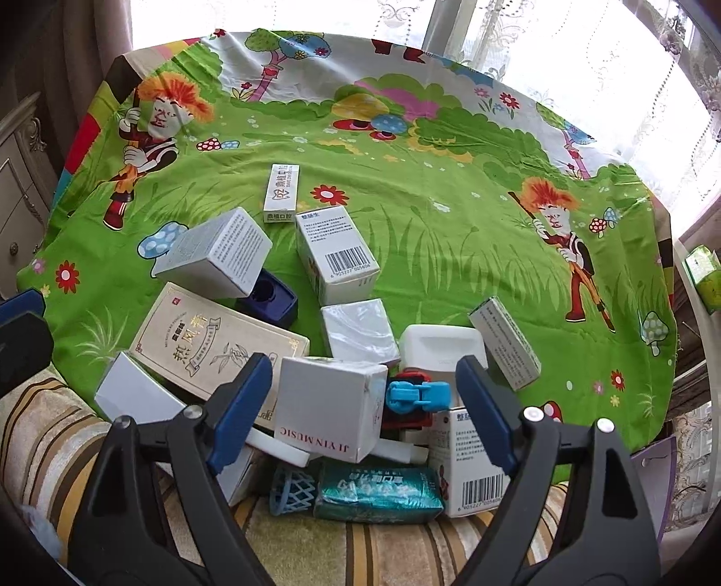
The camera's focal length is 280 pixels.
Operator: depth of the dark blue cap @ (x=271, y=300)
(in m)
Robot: The camera is 0.17 metres from the dark blue cap @ (x=271, y=300).
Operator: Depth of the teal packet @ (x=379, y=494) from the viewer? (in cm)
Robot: Maybe 11 centimetres.
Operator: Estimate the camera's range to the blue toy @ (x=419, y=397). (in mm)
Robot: 140 millimetres from the camera.
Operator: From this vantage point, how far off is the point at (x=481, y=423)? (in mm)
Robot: The point at (x=481, y=423) sits about 81 millimetres away.
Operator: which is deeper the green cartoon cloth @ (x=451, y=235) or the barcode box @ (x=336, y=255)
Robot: I'd go with the green cartoon cloth.
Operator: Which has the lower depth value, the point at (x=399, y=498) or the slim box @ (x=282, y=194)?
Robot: That's the point at (x=399, y=498).
